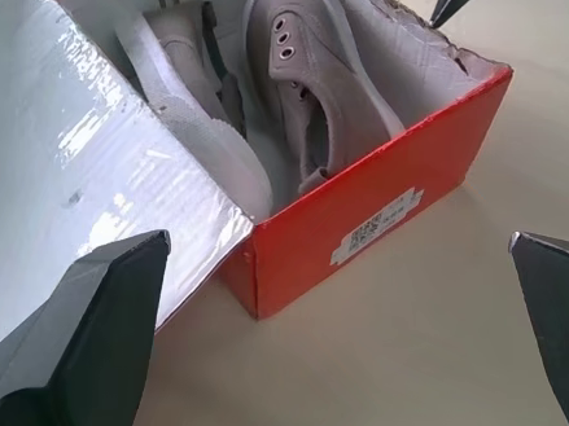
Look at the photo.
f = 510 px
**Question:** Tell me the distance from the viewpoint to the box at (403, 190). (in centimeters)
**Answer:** 24.2 centimeters.

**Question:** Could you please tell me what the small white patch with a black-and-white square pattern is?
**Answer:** It is a label with a printed code on it.

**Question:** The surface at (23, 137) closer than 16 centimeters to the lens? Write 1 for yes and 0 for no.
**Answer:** 0

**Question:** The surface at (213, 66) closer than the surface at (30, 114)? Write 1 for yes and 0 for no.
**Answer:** 0

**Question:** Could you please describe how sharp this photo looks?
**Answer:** Slightly soft, low resolution

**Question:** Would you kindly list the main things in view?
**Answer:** Open red shoebox, greyish shoes, dark gripper fingers

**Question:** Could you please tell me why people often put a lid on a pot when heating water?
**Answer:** A lid keeps the heat in, so the water boils faster.

